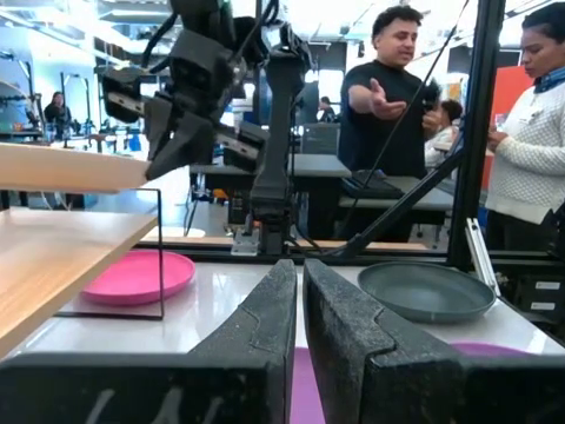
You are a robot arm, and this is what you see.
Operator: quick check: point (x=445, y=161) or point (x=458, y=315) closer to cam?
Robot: Point (x=458, y=315).
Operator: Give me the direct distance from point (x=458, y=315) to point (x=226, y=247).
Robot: Approx. 0.45m.
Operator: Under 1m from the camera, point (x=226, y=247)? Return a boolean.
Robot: True
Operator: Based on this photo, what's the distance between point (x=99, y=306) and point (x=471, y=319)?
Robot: Approx. 0.53m.
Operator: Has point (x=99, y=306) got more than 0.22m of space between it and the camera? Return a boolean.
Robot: True
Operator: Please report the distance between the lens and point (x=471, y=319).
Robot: Approx. 0.54m.
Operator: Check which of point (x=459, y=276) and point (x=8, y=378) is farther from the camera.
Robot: Point (x=459, y=276).
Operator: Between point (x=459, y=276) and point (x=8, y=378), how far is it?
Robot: Approx. 0.69m.
